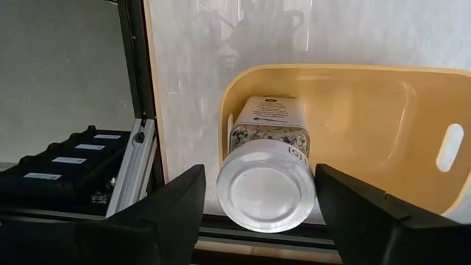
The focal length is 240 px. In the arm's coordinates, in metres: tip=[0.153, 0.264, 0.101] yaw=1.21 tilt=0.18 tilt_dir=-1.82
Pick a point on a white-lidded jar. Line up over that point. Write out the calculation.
White-lidded jar: pixel (266, 173)
Spot straight below the gripper: (263, 173)
Error right in the image ≈ 0.002 m
Error up in the image ≈ 0.002 m
Image right, in the arm's axes = (cos(yaw), sin(yaw)) = (cos(1.21), sin(1.21)) = (0.353, 0.936)
Image up, in the arm's axes = (-sin(yaw), cos(yaw)) = (-0.936, 0.353)
Move = error right · image right + error up · image up = 0.002 · (0.353, 0.936) + 0.002 · (-0.936, 0.353) = (-0.001, 0.003) m
Target = tip + move = (0.153, 0.264) + (-0.001, 0.003) = (0.152, 0.267) m
Length of the move = √((-0.001)² + 0.003²) = 0.003 m
Lined up already (within 0.02 m)? 0.003 < 0.02, so yes
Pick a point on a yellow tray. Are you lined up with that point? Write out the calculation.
Yellow tray: pixel (368, 132)
Spot straight below the gripper: (263, 173)
Error right in the image ≈ 0.080 m
Error up in the image ≈ -0.017 m (measured parallel to the ground, though from here the point appears above the landing spot)
Image right, in the arm's axes = (cos(yaw), sin(yaw)) = (cos(1.21), sin(1.21)) = (0.353, 0.936)
Image up, in the arm's axes = (-sin(yaw), cos(yaw)) = (-0.936, 0.353)
Move = error right · image right + error up · image up = 0.080 · (0.353, 0.936) + (-0.017) · (-0.936, 0.353) = (0.044, 0.069) m
Target = tip + move = (0.153, 0.264) + (0.044, 0.069) = (0.197, 0.333) m
Length of the move = √(0.044² + 0.069²) = 0.082 m
Lined up (within 0.02 m)? 0.082 ≥ 0.02, so no
